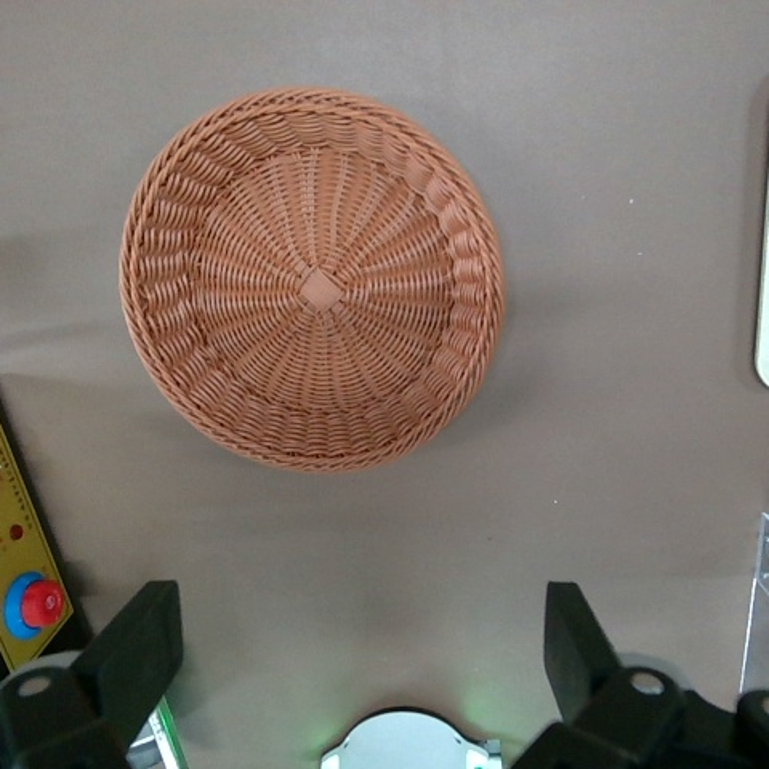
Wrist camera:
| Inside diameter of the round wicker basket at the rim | 27.1 cm |
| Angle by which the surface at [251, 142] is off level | 58 deg |
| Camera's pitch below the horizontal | 71 deg |
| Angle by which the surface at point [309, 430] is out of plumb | 31 deg |
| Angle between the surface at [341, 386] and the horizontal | 6 deg |
